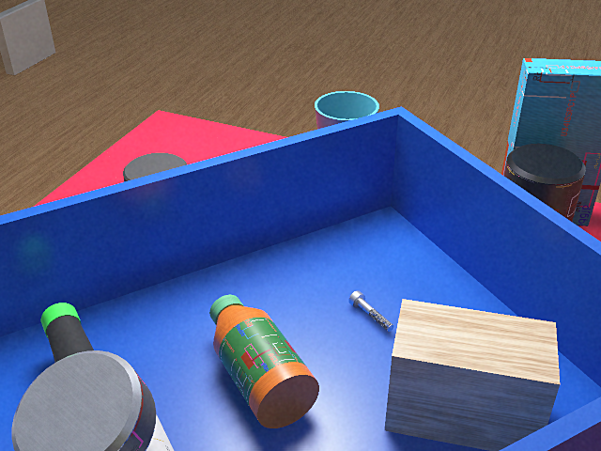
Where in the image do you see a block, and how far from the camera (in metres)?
[470,376], 0.510 metres

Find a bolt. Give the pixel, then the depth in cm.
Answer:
[372, 312], 66.3 cm

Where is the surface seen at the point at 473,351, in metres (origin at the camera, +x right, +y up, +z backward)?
(0.126, -0.092, -0.520)

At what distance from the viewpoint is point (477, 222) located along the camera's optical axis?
686mm

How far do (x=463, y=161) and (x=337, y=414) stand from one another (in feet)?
0.875

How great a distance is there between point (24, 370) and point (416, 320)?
1.118 feet

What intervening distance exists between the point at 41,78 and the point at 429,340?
2.376 m

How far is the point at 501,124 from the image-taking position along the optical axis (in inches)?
89.64

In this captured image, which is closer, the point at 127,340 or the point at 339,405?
the point at 339,405

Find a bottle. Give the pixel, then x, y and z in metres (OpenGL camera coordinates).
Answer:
(262,364), at (-0.030, -0.107, -0.554)

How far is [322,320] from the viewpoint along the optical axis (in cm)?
66.8

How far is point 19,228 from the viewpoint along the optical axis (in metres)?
0.606

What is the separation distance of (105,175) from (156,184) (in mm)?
259

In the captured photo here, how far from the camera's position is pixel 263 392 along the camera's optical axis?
1.769 ft

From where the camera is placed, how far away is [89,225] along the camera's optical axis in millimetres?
638

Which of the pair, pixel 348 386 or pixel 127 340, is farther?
pixel 127 340

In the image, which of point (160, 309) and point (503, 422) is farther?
point (160, 309)

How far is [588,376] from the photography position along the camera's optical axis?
61.1 centimetres

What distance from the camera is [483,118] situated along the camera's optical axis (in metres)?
2.309

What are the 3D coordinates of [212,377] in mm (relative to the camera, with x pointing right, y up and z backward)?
(-75, -130, -613)
